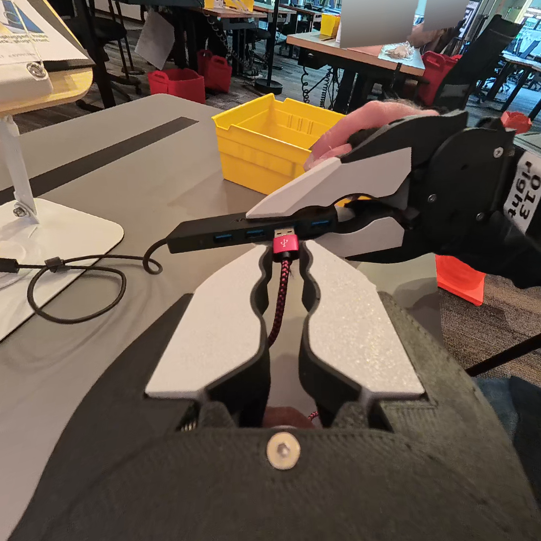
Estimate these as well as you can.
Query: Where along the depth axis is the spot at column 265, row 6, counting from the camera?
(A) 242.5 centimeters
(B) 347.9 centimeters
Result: (B) 347.9 centimeters
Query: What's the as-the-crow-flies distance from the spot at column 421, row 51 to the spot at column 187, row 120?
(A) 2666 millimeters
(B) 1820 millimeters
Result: (A) 2666 millimeters
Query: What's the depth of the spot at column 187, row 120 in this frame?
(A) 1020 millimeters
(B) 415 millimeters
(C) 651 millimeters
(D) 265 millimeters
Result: (C) 651 millimeters
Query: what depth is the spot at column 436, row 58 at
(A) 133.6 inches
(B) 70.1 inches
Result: (B) 70.1 inches
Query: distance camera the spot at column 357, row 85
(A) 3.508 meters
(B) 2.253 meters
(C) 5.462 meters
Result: (B) 2.253 meters
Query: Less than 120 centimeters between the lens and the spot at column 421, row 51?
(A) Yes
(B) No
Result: (B) No
